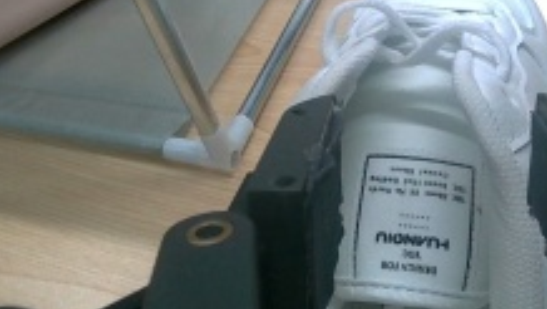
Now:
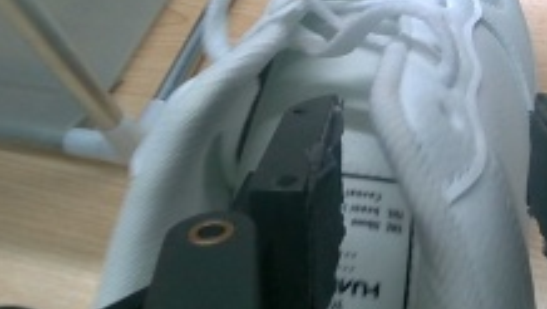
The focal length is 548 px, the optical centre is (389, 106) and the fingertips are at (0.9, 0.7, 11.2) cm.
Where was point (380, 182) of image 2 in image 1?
[446, 164]
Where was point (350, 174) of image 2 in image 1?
[423, 159]
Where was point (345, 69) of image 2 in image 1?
[417, 78]
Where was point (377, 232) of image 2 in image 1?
[445, 201]
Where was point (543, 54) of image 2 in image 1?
out of view
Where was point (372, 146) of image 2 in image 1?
[440, 137]
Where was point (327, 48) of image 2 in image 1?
[406, 60]
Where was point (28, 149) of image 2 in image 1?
[131, 155]
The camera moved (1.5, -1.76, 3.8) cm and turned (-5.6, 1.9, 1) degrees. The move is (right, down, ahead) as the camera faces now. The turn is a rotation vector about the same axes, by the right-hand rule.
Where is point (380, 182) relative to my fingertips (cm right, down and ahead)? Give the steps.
In image 1: (446, 164)
Lens distortion: small
Corrected for the turn = (446, 164) rotated by (5.6, -1.9, -1) degrees = (428, 109)
Disparity in y = 109 − 182 = -73 px
Pixels from centre = 109 − 106 = 3 px
Depth = (focal length × move down − pixels from centre × move ahead) ÷ disparity = (548 × (-1.76) − 3 × 3.8) ÷ (-73) = (-964.48 − 11.4) ÷ (-73) = -975.88 ÷ (-73) = 13.4 cm
Right of the camera = (x − centre x) × depth ÷ focal length = (380 − 389) × 13.4 ÷ 548 = -0.2 cm
Down from the camera = (y − centre y) × depth ÷ focal length = (182 − 106) × 13.4 ÷ 548 = 1.9 cm
From the fingertips = (right, down, depth) − fingertips = (-0.2, 1.9, 13.4) − (0.9, 0.7, 11.2) = (-1.1, 1.2, 2.2) cm
Between the fingers? no
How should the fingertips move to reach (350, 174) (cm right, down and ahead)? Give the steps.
In image 1: (423, 159)
Lens distortion: small
Corrected for the turn = (423, 159) rotated by (5.6, -1.9, -1) degrees = (405, 105)
Disparity in y = 105 − 174 = -69 px
Pixels from centre = 105 − 106 = -1 px
Depth = (focal length × move down − pixels from centre × move ahead) ÷ disparity = (548 × (-1.76) − (-1) × 3.8) ÷ (-69) = (-964.48 − (-3.8)) ÷ (-69) = -960.68 ÷ (-69) = 13.9 cm
Right of the camera = (x − centre x) × depth ÷ focal length = (350 − 389) × 13.9 ÷ 548 = -1.0 cm
Down from the camera = (y − centre y) × depth ÷ focal length = (174 − 106) × 13.9 ÷ 548 = 1.7 cm
From the fingertips = (right, down, depth) − fingertips = (-1.0, 1.7, 13.9) − (0.9, 0.7, 11.2) = (-1.9, 1.0, 2.7) cm
Between the fingers? no
